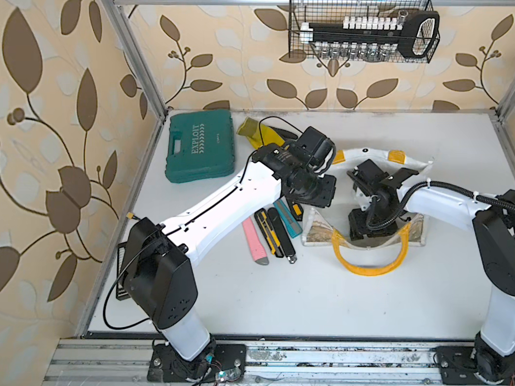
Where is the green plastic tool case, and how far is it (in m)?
(200, 143), 1.081 m
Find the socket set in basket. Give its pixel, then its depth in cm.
(411, 34), 84.5 cm
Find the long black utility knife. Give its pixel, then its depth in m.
(288, 250), 0.906 m
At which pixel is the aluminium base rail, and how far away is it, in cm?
(79, 364), 76.6 cm
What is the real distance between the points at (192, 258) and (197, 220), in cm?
5.0
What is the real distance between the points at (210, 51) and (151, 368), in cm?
82.4
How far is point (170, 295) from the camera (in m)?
0.43
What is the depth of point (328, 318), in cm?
82.9
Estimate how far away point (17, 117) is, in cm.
66.9
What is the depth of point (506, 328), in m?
0.59
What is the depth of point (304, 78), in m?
1.16
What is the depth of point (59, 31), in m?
0.78
